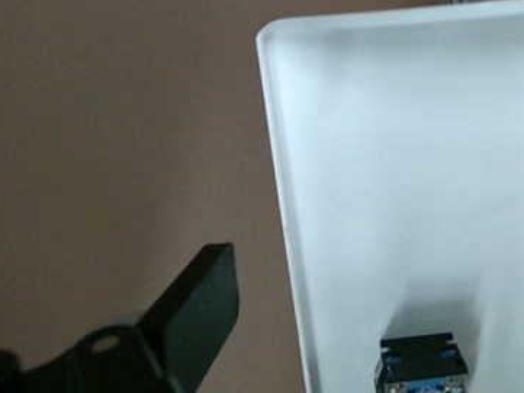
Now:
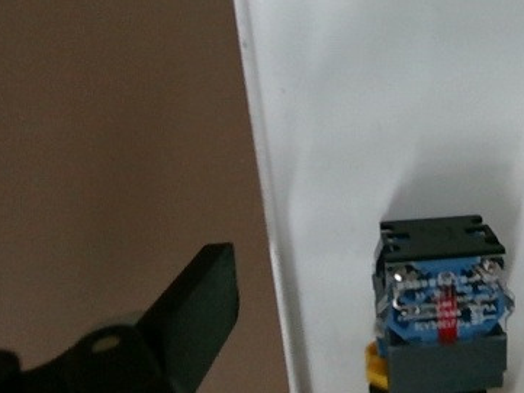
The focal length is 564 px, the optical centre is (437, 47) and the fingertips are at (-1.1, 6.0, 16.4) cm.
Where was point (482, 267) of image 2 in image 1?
[451, 382]
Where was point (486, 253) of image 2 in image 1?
[454, 373]
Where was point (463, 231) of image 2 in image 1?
[439, 351]
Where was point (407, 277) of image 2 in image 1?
[399, 389]
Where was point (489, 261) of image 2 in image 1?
[456, 378]
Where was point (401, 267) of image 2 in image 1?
[395, 385]
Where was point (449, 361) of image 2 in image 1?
out of view
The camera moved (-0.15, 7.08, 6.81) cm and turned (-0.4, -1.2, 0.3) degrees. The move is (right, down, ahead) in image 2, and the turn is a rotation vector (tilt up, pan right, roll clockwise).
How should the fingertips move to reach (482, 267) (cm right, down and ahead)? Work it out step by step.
In image 1: (451, 382)
Lens distortion: small
Without the rotation = (451, 382) rotated by (0.4, 1.2, -0.3) degrees = (464, 377)
Disparity in y = 377 − 267 = 110 px
Pixels from centre = 377 − 47 = 330 px
Depth = (focal length × move down − pixels from centre × move ahead) / disparity = (564 × 7.08 − 330 × 6.81) / 110 = (3993.12 − 2247.3) / 110 = 1745.82 / 110 = 15.9 cm
Right of the camera = (x − centre x) × depth / focal length = (482 − 437) × 15.9 / 564 = 1.3 cm
Down from the camera = (y − centre y) × depth / focal length = (267 − 47) × 15.9 / 564 = 6.2 cm
Offset = (right, down, depth) − fingertips = (1.3, 6.2, 15.9) − (-1.1, 6.0, 16.4) = (2.4, 0.2, -0.5) cm
Would the fingertips close on that exact spot? maybe
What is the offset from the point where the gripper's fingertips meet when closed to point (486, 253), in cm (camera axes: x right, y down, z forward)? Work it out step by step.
In image 1: (454, 373)
Lens distortion: small
Without the rotation = (454, 373) rotated by (0.4, 1.2, -0.3) degrees = (467, 368)
Disparity in y = 368 − 253 = 115 px
Pixels from centre = 368 − 47 = 321 px
Depth = (focal length × move down − pixels from centre × move ahead) / disparity = (564 × 7.08 − 321 × 6.81) / 115 = (3993.12 − 2186.01) / 115 = 1807.11 / 115 = 15.7 cm
Right of the camera = (x − centre x) × depth / focal length = (486 − 437) × 15.7 / 564 = 1.4 cm
Down from the camera = (y − centre y) × depth / focal length = (253 − 47) × 15.7 / 564 = 5.7 cm
Offset = (right, down, depth) − fingertips = (1.4, 5.7, 15.7) − (-1.1, 6.0, 16.4) = (2.5, -0.3, -0.7) cm
Would the fingertips close on that exact spot? maybe
